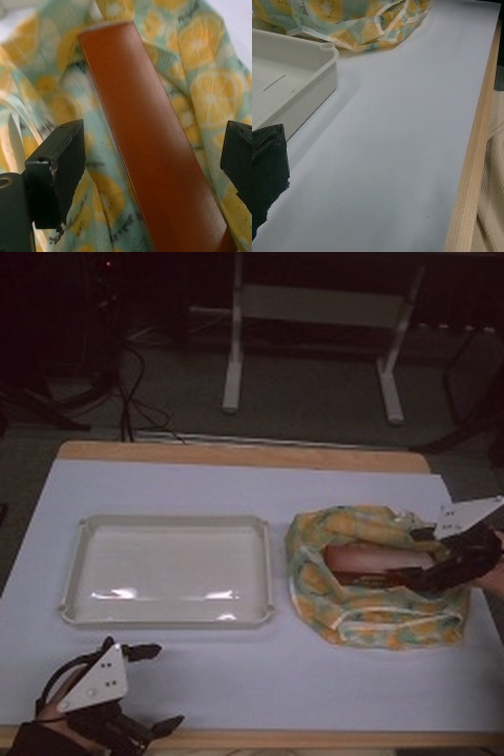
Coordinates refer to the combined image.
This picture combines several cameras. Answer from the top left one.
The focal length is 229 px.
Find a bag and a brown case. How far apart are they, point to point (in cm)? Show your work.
Bag: at (219, 89), depth ≈ 17.7 cm
Brown case: at (150, 136), depth ≈ 15.8 cm
Gap across the image ≈ 6.6 cm
Depth gap = 17.7 - 15.8 = 1.9 cm
Distance = √(gap across the image² + depth gap²) = √(6.6² + 1.9²) = 6.9 cm
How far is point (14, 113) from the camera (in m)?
0.19
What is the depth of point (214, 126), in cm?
17.1
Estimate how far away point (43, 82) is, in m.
0.19
